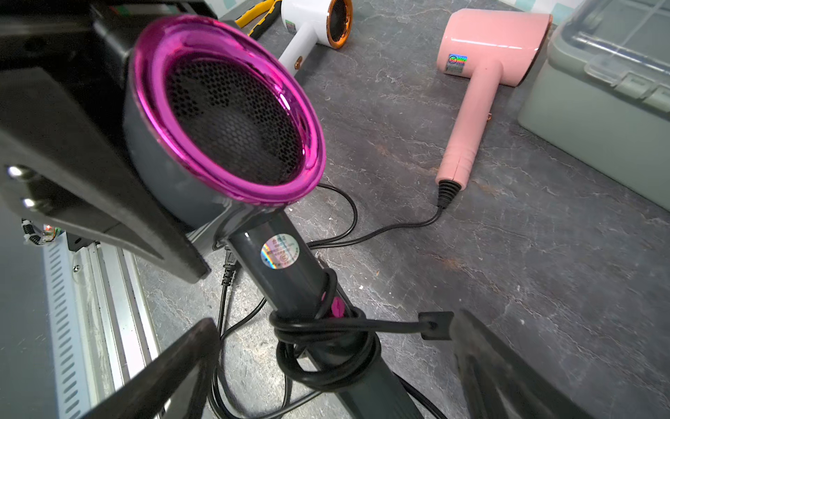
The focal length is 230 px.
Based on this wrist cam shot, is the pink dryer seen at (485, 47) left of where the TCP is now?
no
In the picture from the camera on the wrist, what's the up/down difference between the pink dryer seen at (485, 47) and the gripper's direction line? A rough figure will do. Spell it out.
twelve centimetres up
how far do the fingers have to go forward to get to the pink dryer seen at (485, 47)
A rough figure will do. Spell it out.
twenty-eight centimetres
